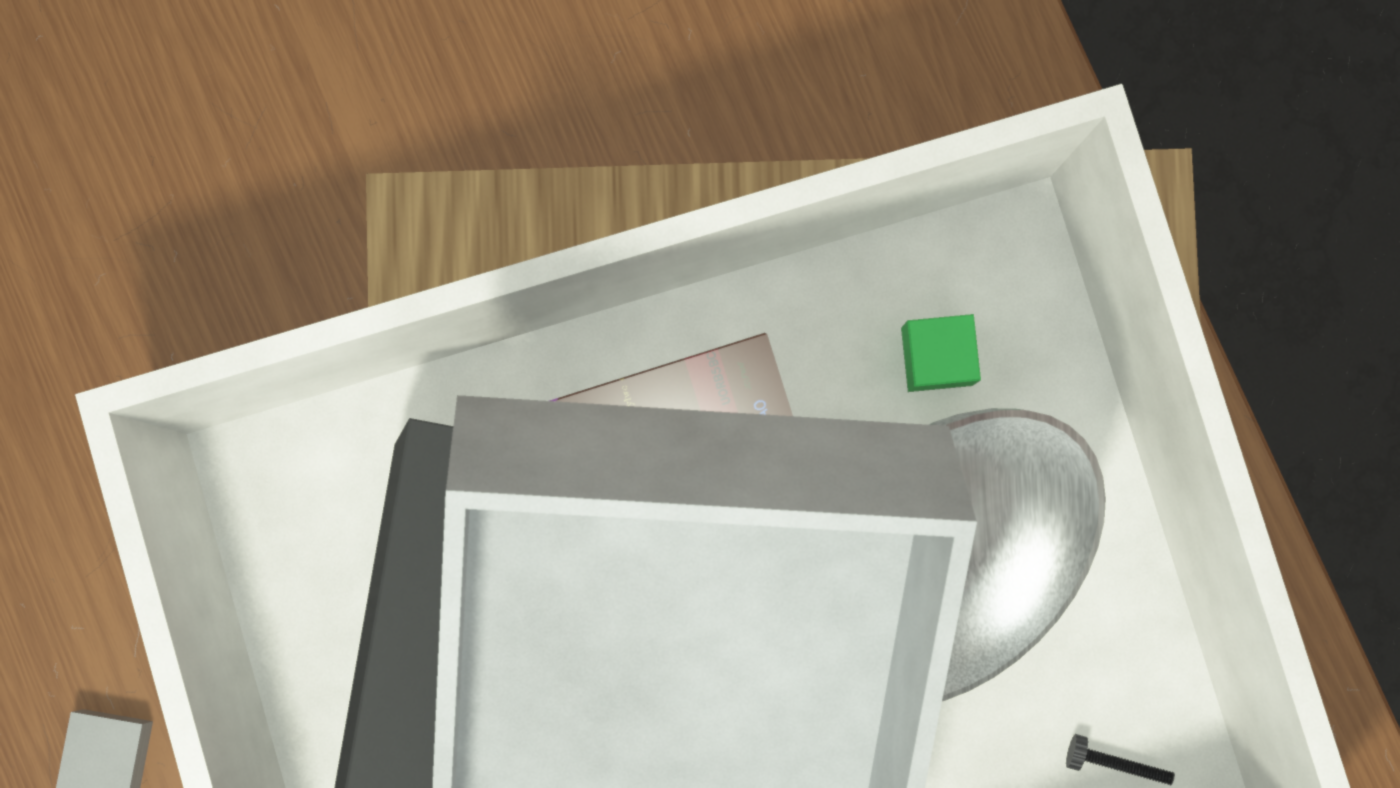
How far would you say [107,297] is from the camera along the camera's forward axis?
2.873ft

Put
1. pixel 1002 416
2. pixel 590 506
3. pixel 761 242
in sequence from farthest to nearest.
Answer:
pixel 761 242 > pixel 1002 416 > pixel 590 506

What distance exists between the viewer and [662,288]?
862mm

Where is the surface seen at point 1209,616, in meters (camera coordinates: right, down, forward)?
(0.205, 0.089, 0.831)

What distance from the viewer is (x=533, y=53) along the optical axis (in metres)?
0.89

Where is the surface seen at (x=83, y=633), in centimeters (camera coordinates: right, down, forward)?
(-25.8, 10.0, 86.3)

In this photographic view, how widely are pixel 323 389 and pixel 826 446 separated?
11.02 inches

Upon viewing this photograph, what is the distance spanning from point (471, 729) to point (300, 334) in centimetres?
15.6

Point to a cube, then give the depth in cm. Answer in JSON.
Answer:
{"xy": [940, 353], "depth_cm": 84.4}

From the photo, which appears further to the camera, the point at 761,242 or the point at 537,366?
the point at 537,366

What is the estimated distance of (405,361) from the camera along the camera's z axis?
0.85 m

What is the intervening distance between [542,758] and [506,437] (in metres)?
0.15

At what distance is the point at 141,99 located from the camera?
88.3 cm

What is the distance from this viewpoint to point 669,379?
76.5 cm

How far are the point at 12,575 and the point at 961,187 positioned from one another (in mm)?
425

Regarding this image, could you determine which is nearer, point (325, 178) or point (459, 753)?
point (459, 753)

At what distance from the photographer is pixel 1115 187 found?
2.551 feet

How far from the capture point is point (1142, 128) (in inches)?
68.27
